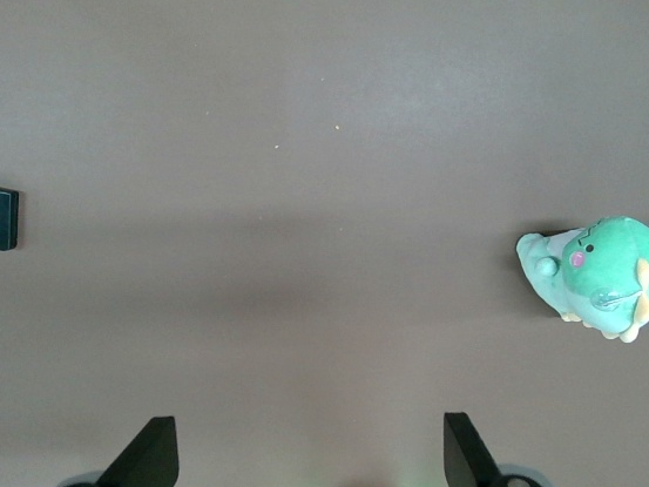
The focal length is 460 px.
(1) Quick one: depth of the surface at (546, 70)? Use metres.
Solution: 0.562m
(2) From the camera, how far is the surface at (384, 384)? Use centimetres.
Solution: 66.3cm
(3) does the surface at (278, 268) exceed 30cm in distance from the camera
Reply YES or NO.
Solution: YES
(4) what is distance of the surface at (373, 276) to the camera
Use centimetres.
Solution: 63.0cm
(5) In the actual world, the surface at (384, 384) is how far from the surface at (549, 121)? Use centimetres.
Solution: 42.6cm
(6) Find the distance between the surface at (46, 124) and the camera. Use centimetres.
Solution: 61.1cm
